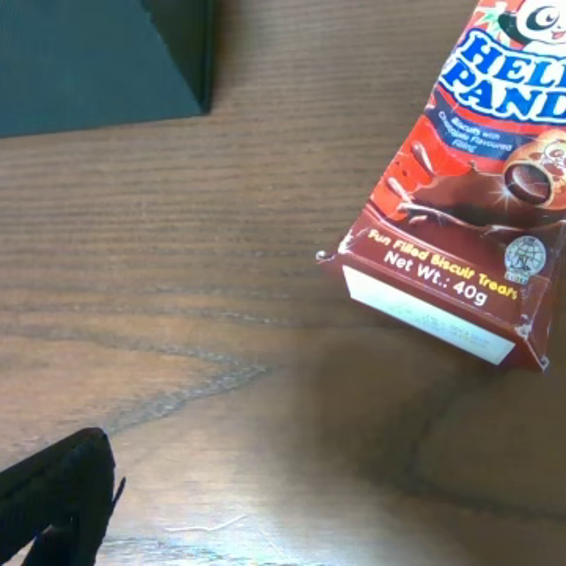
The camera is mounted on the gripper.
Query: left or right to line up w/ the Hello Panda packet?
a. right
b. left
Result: a
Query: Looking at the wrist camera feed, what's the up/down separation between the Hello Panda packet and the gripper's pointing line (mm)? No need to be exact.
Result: up by 19 millimetres
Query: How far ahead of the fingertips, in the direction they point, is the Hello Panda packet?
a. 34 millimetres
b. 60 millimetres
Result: b
